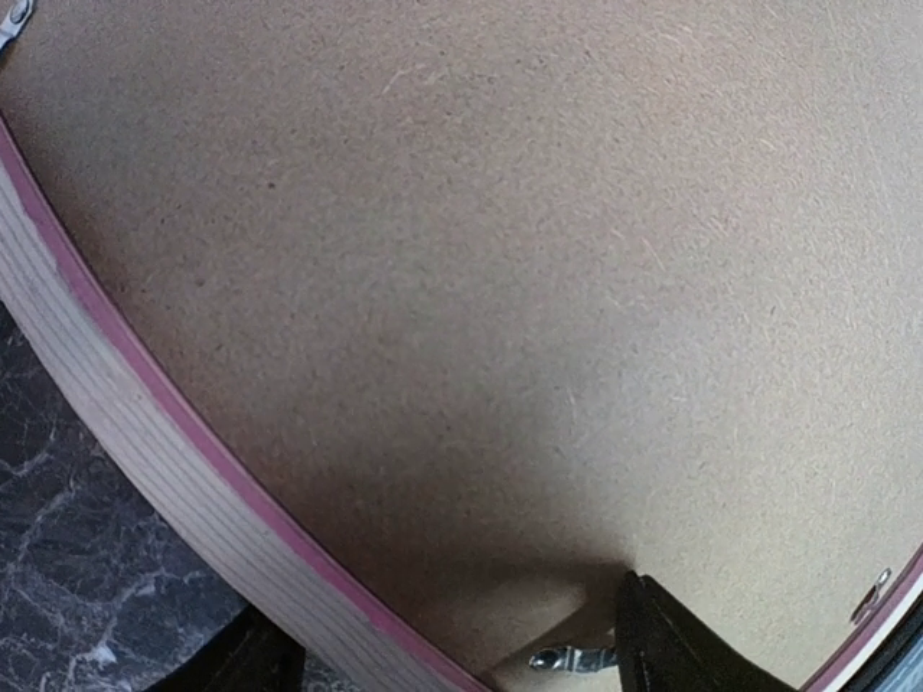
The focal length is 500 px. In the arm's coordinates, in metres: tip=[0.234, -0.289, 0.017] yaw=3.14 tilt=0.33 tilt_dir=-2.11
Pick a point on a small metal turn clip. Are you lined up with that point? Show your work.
Small metal turn clip: pixel (568, 659)
Spot straight below the gripper: (460, 609)
Gap right in the picture: about 0.024 m
Gap up in the picture: about -0.017 m
Picture right, in the arm's axes = (cos(yaw), sin(yaw)) = (cos(3.14), sin(3.14)) = (-1.000, 0.002)
Picture up, in the arm's axes = (-sin(yaw), cos(yaw)) = (-0.002, -1.000)
Move = gap right * picture right + gap up * picture up = 0.024 * (-1.000, 0.002) + (-0.017) * (-0.002, -1.000) = (-0.024, 0.017) m
Goal = tip + move = (0.234, -0.289) + (-0.024, 0.017) = (0.210, -0.272) m
Length of the move = sqrt((-0.024)^2 + 0.017^2) = 0.029 m
Lined up (within 0.02 m)? 0.029 >= 0.02, so no
